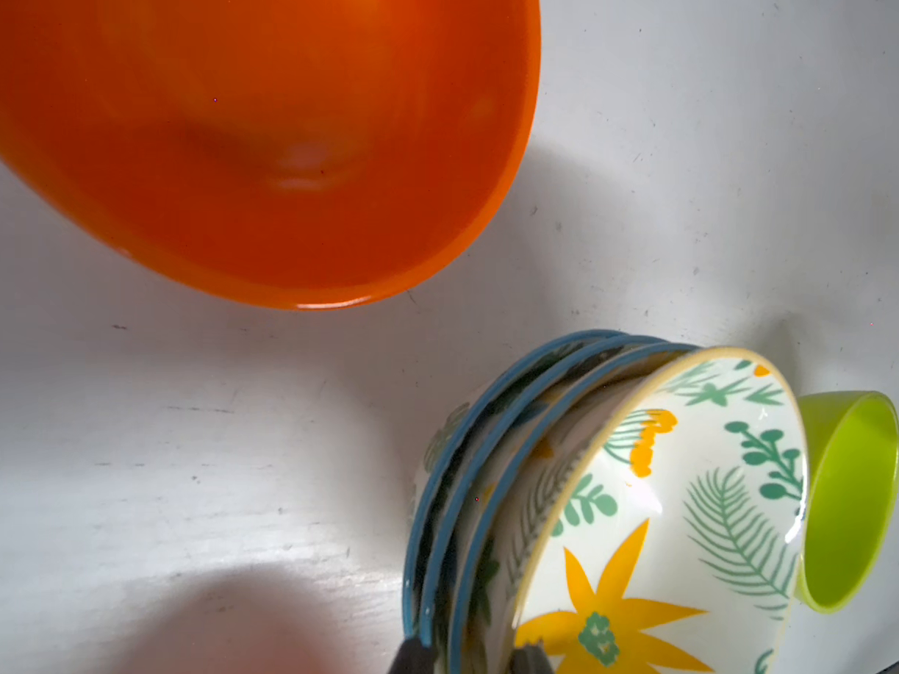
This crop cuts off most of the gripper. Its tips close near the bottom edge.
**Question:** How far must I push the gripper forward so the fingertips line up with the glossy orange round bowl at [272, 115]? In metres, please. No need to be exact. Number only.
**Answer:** 0.08

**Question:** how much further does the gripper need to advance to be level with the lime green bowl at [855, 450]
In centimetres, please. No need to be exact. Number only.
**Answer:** 17

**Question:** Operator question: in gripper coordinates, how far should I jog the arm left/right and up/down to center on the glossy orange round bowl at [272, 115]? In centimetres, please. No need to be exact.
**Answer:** left 5, then up 9

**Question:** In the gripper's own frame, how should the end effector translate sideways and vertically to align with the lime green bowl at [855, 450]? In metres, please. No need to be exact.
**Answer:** right 0.22, then down 0.07

